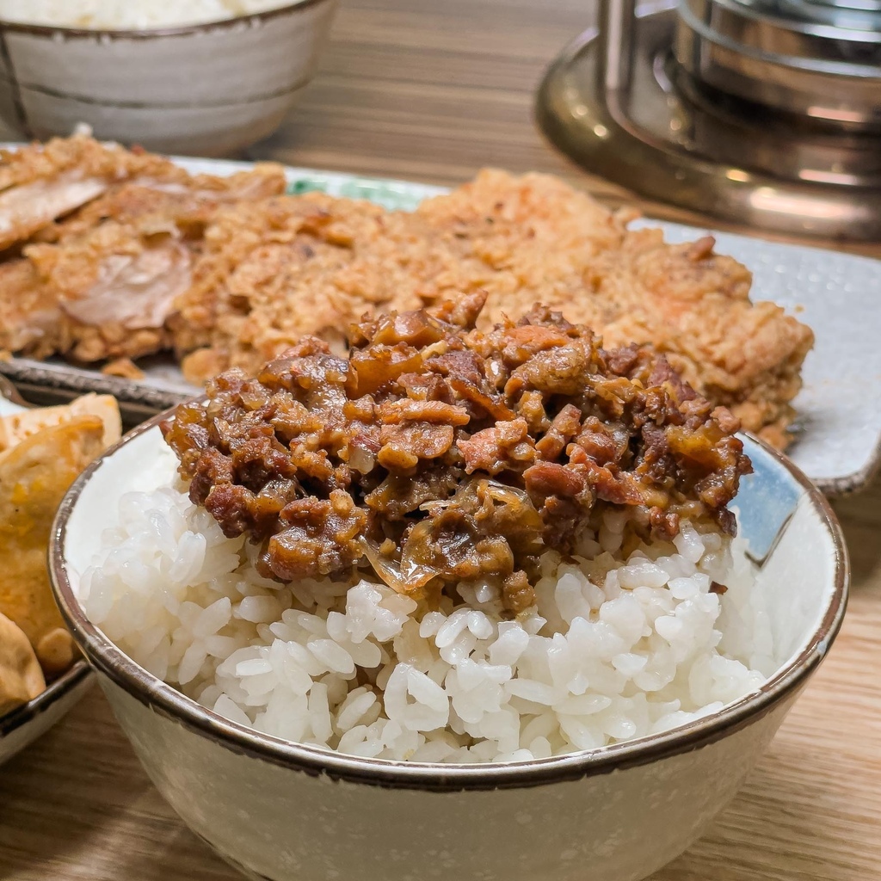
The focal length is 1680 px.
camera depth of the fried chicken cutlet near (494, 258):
39.1 centimeters
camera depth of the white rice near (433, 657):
24.1 centimeters
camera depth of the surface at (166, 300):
40.0 centimeters
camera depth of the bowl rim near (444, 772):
21.6 centimeters
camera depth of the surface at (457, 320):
28.2 centimeters
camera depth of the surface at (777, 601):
26.6 centimeters
